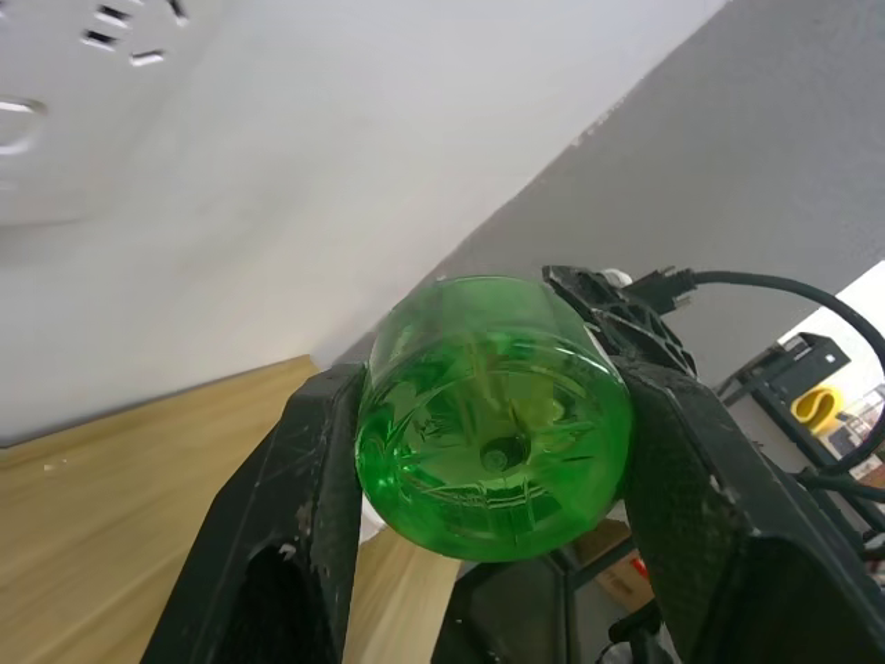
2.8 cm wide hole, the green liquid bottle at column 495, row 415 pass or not No
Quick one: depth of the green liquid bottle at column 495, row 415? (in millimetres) 83
